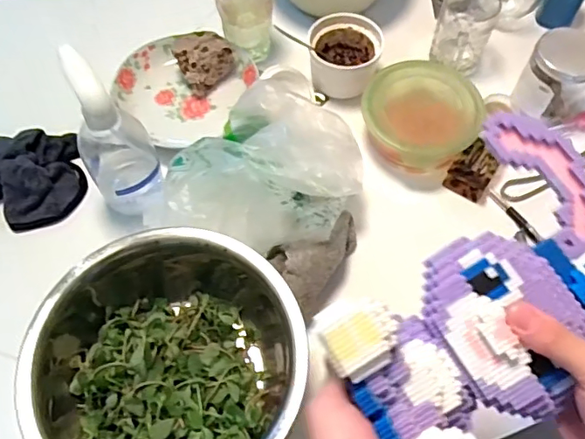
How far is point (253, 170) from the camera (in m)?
0.561
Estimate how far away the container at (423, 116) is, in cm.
69.9
